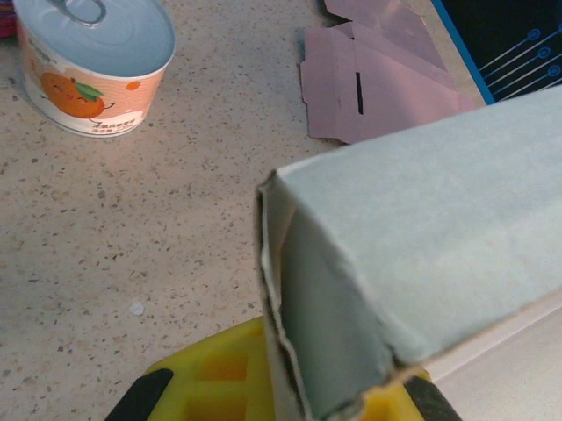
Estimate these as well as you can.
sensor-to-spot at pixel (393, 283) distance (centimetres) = 4.6
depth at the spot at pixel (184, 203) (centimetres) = 23.3
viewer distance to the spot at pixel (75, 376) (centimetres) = 16.9
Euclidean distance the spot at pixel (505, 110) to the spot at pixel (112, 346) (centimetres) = 20.0
